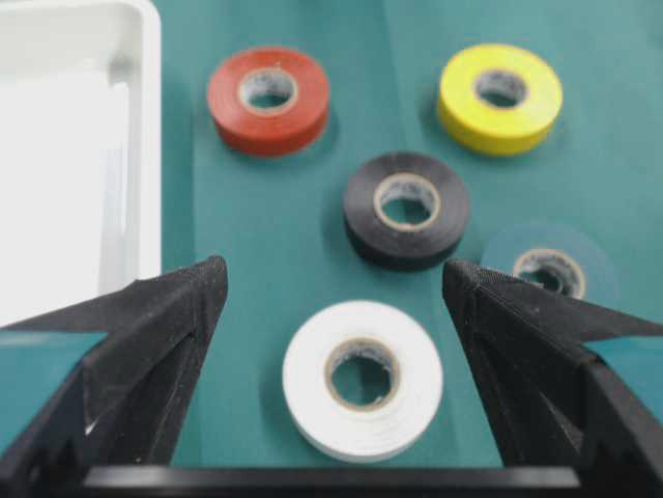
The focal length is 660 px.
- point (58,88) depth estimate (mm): 429
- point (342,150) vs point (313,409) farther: point (342,150)
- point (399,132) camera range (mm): 414
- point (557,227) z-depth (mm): 357
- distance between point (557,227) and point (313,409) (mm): 165
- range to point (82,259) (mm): 365
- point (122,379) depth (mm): 106
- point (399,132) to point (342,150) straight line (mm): 39
